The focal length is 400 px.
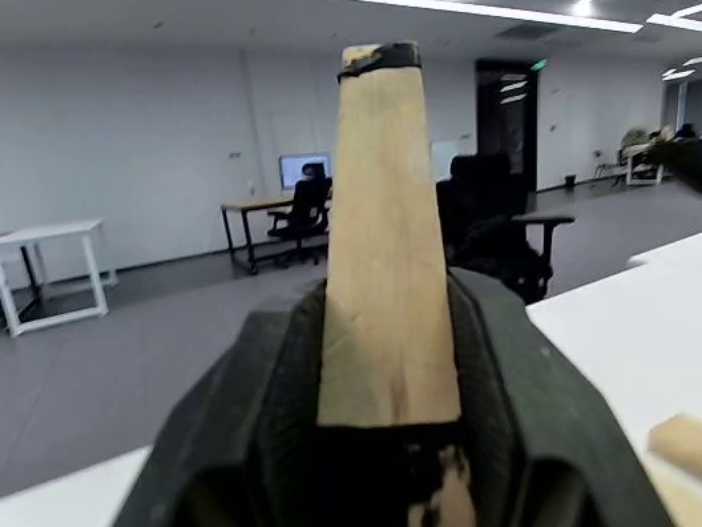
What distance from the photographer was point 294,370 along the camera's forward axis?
6.9cm

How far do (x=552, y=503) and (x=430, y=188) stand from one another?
0.240 ft

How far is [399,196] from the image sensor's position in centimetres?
10.3

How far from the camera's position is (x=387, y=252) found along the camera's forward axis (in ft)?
0.312

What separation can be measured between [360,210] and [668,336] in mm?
557

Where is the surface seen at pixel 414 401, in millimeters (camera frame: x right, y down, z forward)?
(12, 27, 78)

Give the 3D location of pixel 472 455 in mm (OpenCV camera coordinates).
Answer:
(21, 34, 69)

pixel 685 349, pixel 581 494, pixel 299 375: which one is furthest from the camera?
pixel 685 349

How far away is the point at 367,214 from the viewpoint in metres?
0.101

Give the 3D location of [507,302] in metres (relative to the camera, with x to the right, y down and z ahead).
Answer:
(0.029, 0.007, 0.073)

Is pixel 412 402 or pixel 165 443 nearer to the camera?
pixel 165 443

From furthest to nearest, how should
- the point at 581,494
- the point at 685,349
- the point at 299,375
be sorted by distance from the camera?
the point at 685,349 > the point at 299,375 > the point at 581,494

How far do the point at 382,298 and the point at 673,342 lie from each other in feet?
1.776

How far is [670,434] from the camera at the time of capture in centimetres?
31.8

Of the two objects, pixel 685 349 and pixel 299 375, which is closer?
pixel 299 375

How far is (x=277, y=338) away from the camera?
0.225ft

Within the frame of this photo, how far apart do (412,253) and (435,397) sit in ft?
0.108

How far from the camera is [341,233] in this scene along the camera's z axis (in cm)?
9.9

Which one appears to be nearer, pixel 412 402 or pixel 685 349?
pixel 412 402

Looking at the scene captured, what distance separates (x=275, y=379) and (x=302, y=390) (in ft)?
0.036

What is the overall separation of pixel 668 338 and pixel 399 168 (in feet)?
1.771

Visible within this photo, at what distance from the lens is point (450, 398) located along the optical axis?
0.254 feet

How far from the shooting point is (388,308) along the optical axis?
0.289 ft
